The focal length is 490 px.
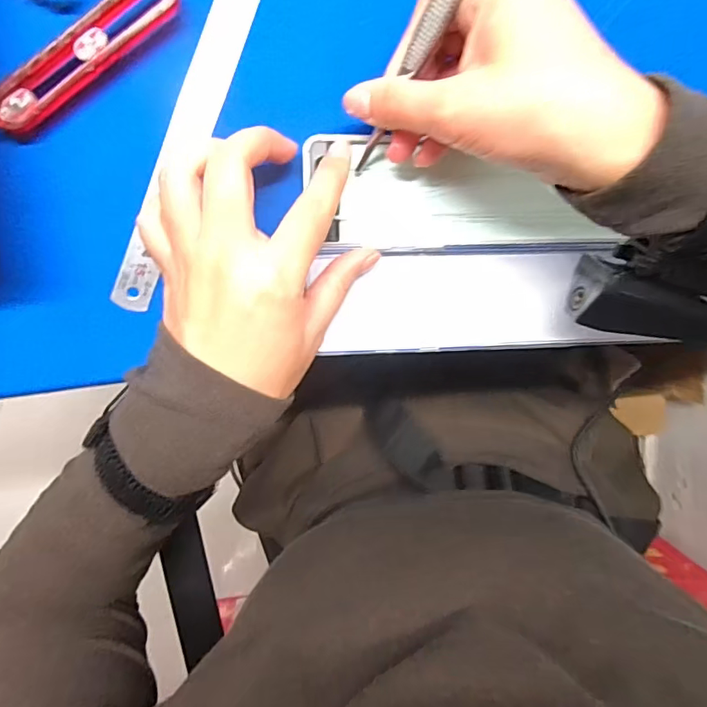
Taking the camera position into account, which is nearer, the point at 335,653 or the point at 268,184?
the point at 335,653

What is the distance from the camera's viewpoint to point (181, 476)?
0.746 ft

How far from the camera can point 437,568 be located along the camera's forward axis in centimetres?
26.0

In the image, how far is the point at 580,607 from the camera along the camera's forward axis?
230 millimetres

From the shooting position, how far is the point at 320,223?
0.697 ft

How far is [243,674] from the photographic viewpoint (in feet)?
0.725

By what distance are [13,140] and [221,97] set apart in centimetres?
10.5

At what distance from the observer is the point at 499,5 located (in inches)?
7.10

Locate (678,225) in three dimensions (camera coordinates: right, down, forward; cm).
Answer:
(11.8, -4.8, 18.6)

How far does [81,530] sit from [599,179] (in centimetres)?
28.5

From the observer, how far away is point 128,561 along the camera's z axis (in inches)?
10.83

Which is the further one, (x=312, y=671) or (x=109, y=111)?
(x=109, y=111)

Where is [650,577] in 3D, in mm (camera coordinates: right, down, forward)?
(140, 105, 255)

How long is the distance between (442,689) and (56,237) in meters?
0.280

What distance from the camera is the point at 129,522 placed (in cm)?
24.6

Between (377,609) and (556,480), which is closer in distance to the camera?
(377,609)

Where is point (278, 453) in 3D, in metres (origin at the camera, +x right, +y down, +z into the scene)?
(-0.074, 0.094, 0.479)

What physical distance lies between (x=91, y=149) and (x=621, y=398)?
106.5cm

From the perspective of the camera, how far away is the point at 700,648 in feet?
0.705

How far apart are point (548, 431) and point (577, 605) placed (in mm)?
219

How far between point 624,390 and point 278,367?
1.009 m

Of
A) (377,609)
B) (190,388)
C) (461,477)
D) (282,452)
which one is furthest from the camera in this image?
(282,452)

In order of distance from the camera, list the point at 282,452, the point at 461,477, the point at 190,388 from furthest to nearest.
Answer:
the point at 282,452, the point at 461,477, the point at 190,388
